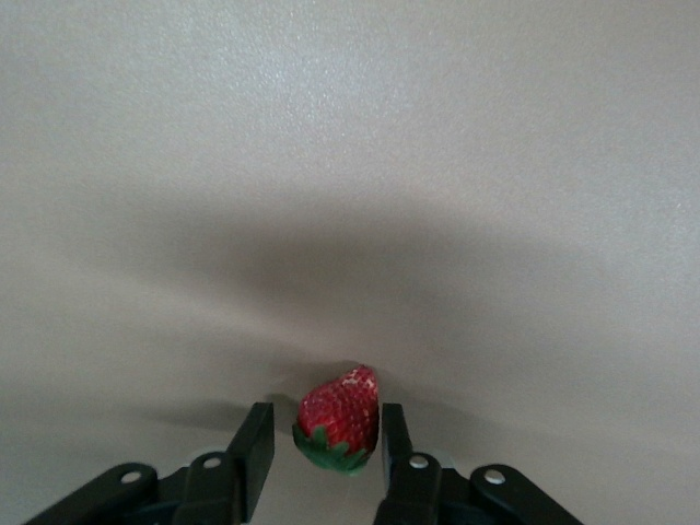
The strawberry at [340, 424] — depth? 5.5 inches
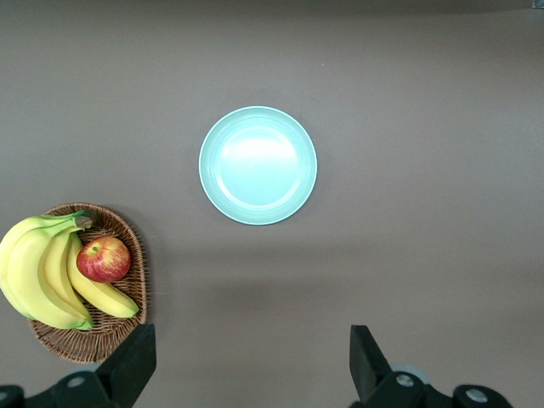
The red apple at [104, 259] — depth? 20.3 inches
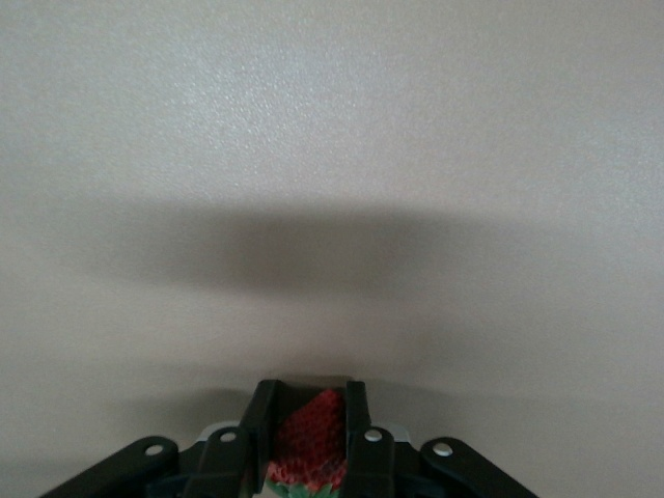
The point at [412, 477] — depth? 4.1 inches
